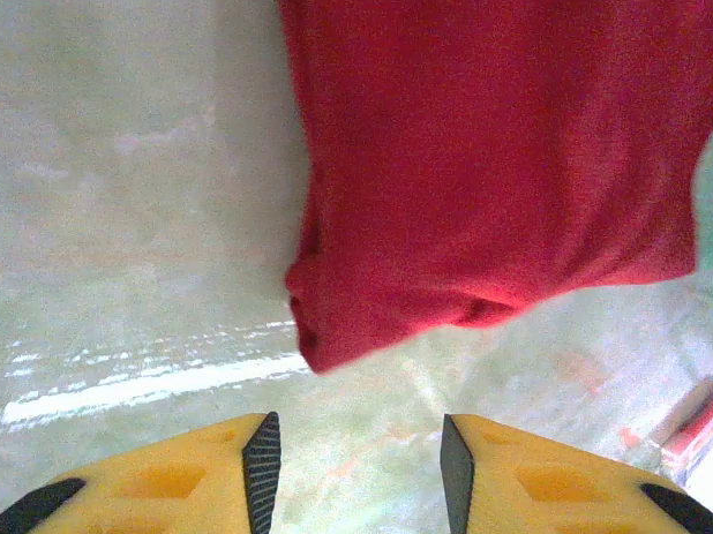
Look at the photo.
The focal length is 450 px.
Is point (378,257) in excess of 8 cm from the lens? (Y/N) Y.
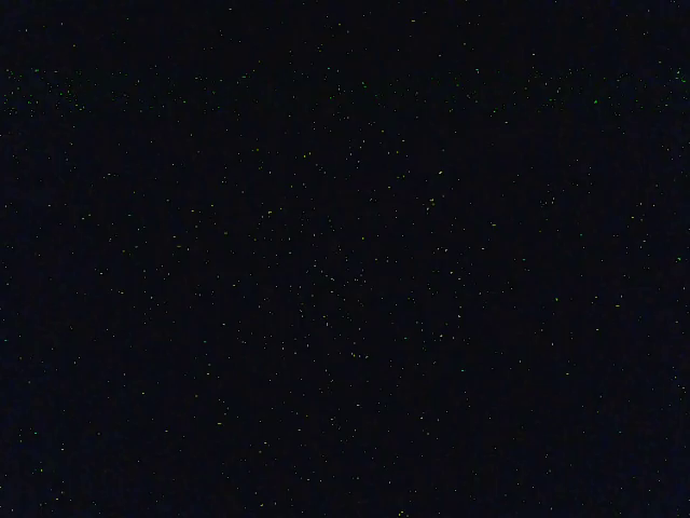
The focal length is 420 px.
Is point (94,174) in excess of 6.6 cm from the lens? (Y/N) N.
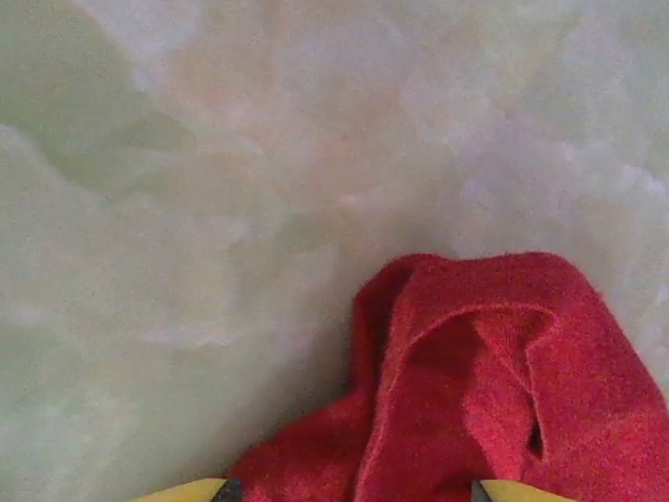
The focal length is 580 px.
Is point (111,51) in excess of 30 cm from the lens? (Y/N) N.
